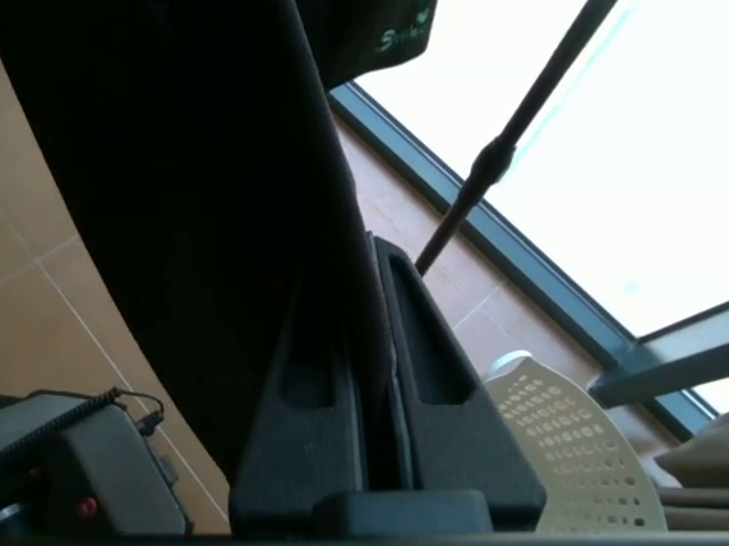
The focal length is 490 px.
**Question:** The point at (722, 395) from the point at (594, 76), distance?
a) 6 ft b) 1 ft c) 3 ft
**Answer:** c

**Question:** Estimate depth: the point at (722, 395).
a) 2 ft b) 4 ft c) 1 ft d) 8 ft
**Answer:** b

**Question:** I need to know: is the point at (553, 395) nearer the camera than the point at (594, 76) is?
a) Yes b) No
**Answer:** a

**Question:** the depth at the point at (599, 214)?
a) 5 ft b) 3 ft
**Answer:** a

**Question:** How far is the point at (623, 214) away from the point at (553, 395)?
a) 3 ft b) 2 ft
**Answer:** b

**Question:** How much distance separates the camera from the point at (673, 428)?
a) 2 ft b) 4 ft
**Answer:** b

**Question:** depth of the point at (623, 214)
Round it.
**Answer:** 4 ft

